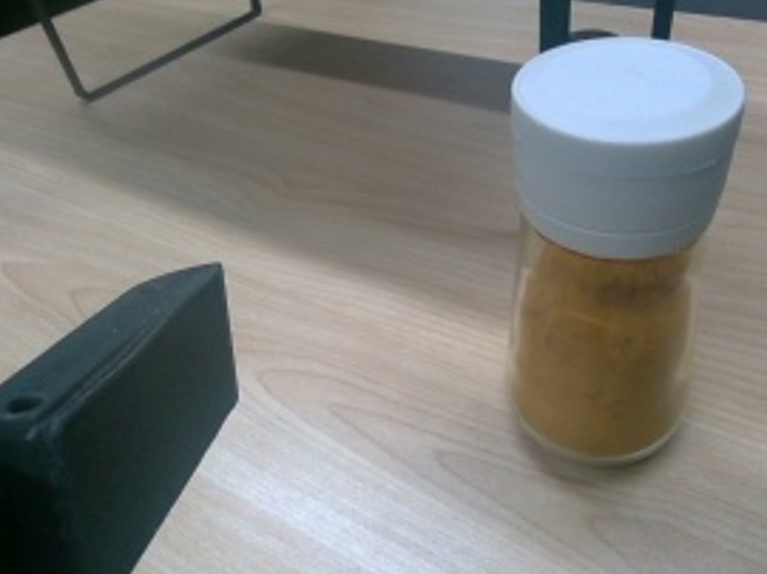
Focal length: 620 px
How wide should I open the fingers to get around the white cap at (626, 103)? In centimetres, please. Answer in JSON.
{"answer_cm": 6.1}
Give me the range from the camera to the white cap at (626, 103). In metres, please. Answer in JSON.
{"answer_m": 0.175}
